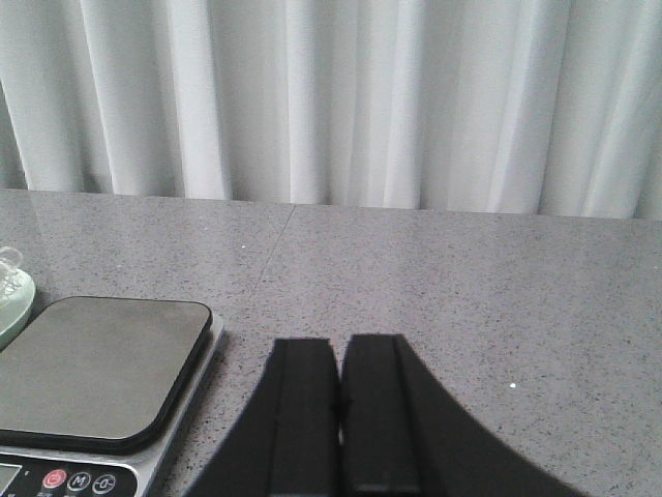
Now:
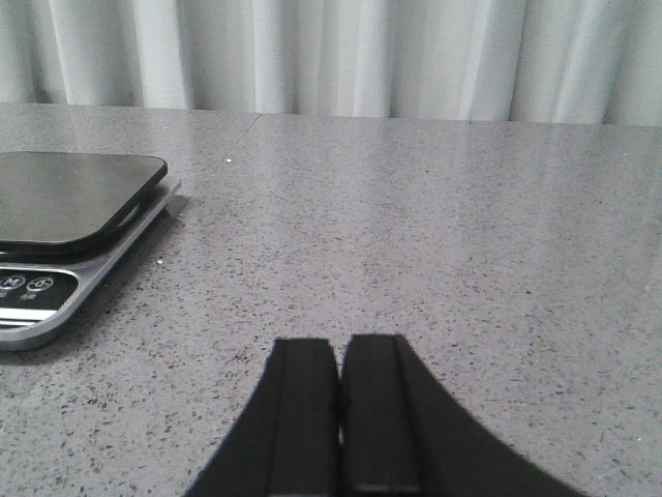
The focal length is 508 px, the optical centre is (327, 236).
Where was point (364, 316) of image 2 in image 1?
out of view
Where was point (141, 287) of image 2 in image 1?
[190, 466]
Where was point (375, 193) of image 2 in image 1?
[407, 324]
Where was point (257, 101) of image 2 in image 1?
[291, 191]
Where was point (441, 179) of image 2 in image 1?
[471, 303]
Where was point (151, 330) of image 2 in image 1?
out of view
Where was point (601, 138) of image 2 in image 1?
[633, 237]
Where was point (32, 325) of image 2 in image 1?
out of view
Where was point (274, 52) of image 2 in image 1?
[308, 148]
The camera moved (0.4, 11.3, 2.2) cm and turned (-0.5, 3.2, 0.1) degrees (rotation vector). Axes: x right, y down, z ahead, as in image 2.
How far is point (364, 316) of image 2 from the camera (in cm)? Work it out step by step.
Match in image 1: out of view, so can't triangulate
Depth by eye ≈ 27.8 cm
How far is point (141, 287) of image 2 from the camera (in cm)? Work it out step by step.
Match in image 1: (190, 466)
Lens distortion: small
With the camera's turn undone = (190, 466) rotated by (0.5, -3.2, -0.1) degrees = (160, 465)
Disparity in y = 465 - 287 = 178 px
Pixels from centre = 465 - 236 = 229 px
Depth = (focal length × move down - pixels from centre × move ahead) / disparity = (508 × 11.3 - 229 × 2.2) / 178 = (5740.4 - 503.8) / 178 = 5236.6 / 178 = 29.4 cm
